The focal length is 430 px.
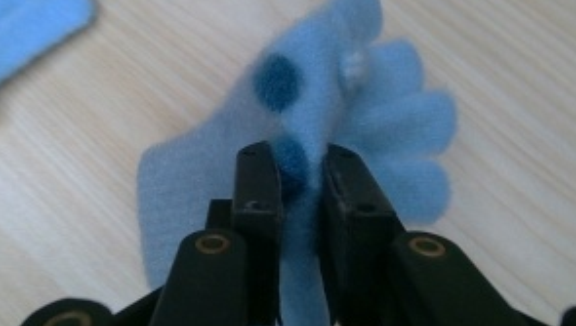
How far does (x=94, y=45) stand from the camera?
0.556 ft

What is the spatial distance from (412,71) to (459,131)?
71 mm

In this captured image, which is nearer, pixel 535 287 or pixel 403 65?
pixel 403 65

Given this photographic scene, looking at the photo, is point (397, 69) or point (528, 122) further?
point (528, 122)

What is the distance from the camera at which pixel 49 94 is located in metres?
0.165

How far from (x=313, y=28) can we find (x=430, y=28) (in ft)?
0.381

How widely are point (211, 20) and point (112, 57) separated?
0.045 meters

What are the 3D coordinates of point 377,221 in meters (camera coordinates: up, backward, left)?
(-0.009, -0.065, -0.013)

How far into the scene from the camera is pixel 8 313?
0.154m

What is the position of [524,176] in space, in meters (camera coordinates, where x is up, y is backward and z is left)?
(-0.005, -0.178, -0.094)

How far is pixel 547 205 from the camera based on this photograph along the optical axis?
0.177 m

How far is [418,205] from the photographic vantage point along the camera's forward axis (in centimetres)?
12.4

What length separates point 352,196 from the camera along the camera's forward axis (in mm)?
70

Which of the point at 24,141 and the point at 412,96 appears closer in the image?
the point at 412,96

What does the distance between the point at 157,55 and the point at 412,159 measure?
0.111 meters

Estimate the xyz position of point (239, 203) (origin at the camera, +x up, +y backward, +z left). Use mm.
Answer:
(-6, -66, 8)

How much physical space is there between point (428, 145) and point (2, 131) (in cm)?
16.0

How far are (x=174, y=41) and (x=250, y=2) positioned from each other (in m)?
0.036

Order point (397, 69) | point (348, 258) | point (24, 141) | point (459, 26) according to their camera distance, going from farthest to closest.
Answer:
point (459, 26) > point (24, 141) > point (397, 69) > point (348, 258)

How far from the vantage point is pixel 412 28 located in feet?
0.596

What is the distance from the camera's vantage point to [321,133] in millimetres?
84

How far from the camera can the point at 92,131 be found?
0.541 ft

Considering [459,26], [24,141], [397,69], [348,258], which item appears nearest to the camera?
[348,258]
